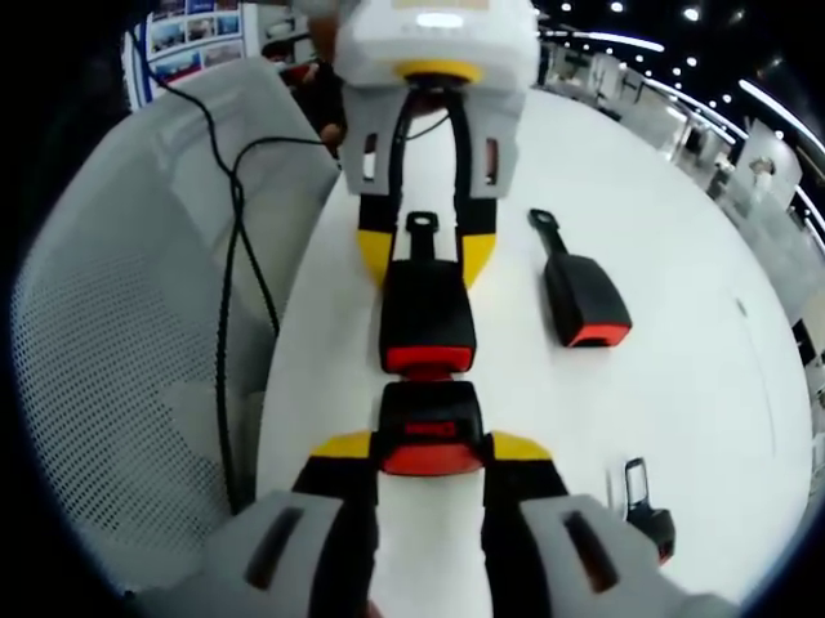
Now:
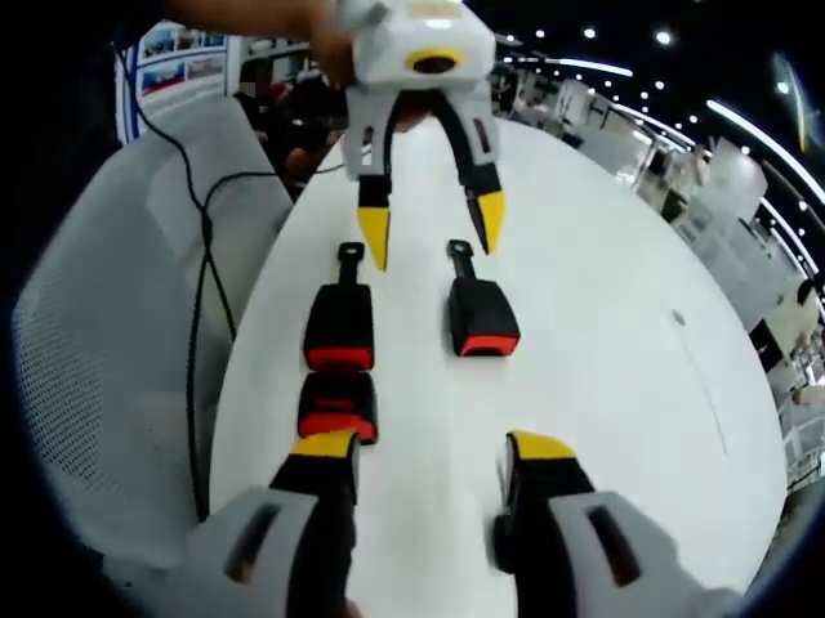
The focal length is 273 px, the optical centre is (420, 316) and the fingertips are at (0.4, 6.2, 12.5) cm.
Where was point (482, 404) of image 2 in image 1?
[593, 406]
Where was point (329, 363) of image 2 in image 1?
[414, 365]
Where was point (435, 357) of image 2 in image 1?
[538, 349]
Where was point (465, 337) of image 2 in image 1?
[579, 326]
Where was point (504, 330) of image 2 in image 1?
[617, 317]
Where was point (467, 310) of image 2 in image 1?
[574, 294]
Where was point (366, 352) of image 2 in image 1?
[465, 350]
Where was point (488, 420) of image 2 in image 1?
[600, 424]
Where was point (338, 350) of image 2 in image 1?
[427, 350]
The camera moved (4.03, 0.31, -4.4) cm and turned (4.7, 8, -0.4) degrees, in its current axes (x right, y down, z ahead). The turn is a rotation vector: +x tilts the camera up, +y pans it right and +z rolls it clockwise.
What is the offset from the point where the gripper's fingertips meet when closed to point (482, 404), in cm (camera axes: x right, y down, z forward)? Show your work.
In image 1: (593, 406)
Lens distortion: too large to triangulate
Estimated depth ≈ 19.0 cm
Right of the camera ≈ 4.6 cm
Down from the camera ≈ 6.5 cm
Offset = (right, down, depth) - fingertips = (4.6, 6.5, 19.0) - (0.4, 6.2, 12.5) = (4.2, 0.3, 6.5) cm
Between the fingers? no
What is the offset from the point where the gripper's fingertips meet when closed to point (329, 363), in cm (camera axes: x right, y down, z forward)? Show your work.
In image 1: (414, 365)
Lens distortion: too large to triangulate
Estimated depth ≈ 17.2 cm
Right of the camera ≈ -6.1 cm
Down from the camera ≈ 3.2 cm
Offset = (right, down, depth) - fingertips = (-6.1, 3.2, 17.2) - (0.4, 6.2, 12.5) = (-6.5, -3.0, 4.7) cm
Between the fingers? no
